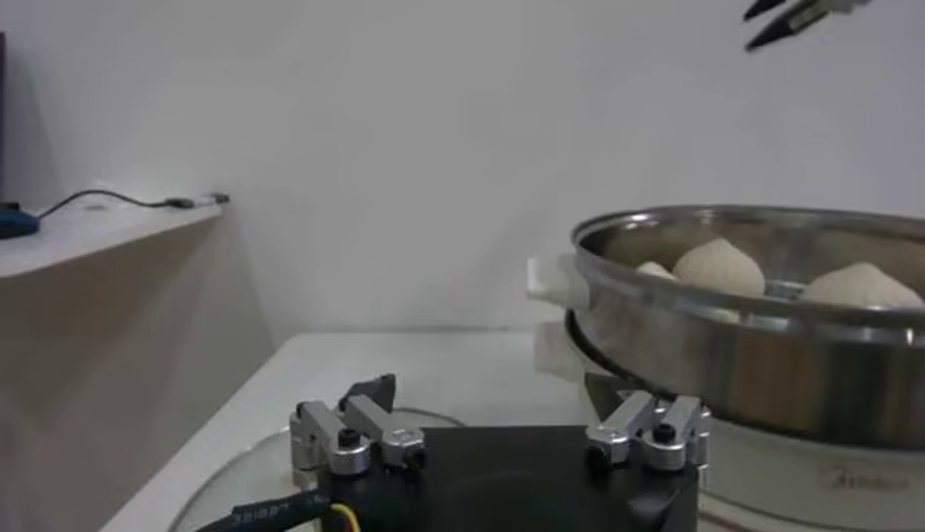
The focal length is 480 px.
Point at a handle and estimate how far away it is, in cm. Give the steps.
Pixel: (557, 285)
Endpoints: (528, 281), (586, 281)
Span in pixels = 586 - 528 = 58 px
Real span ≈ 4.2 cm
Depth = focal length × real span / span in pixels = 480 × 4.2 / 58 = 34.8 cm
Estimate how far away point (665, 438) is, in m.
0.153
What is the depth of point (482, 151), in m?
0.664
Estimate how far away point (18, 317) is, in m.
0.770
